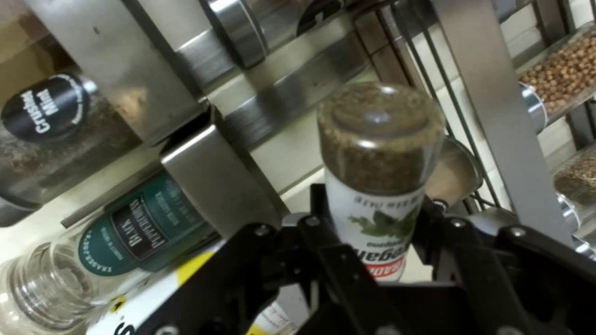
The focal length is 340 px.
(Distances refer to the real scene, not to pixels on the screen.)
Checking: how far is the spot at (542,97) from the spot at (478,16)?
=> 10.0 cm.
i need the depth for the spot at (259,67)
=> 21.1 cm.
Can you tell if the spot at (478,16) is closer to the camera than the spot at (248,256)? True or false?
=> False.
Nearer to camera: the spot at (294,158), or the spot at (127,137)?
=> The spot at (127,137).
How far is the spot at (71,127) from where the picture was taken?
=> 13.5 cm.
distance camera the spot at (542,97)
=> 20.8 cm.
